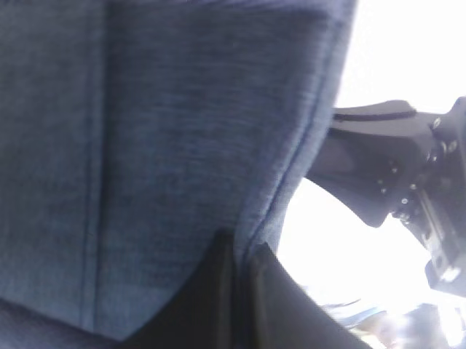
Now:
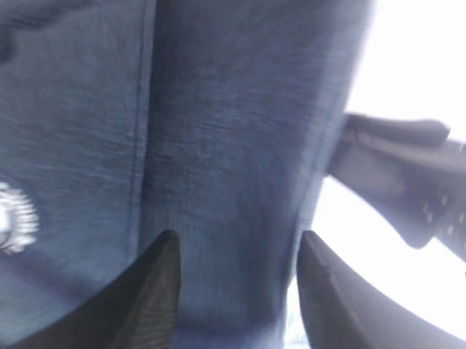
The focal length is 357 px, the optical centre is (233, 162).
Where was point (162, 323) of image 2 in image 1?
on the gripper
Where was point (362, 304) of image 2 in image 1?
on the gripper
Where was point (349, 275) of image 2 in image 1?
on the gripper
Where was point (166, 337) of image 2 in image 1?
on the gripper
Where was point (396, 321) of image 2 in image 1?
on the gripper
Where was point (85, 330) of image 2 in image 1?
on the gripper
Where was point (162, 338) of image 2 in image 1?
on the gripper
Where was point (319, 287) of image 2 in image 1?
on the gripper
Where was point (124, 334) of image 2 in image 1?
on the gripper
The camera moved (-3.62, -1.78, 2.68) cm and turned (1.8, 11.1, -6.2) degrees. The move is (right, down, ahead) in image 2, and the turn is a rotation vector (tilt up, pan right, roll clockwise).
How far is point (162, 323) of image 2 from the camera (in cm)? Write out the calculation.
Same point in image 1: it moves with the camera, so can't triangulate
Depth by eye ≈ 9.5 cm
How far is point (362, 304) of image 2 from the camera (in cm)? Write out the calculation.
Same point in image 1: it moves with the camera, so can't triangulate
Depth by eye ≈ 7.6 cm
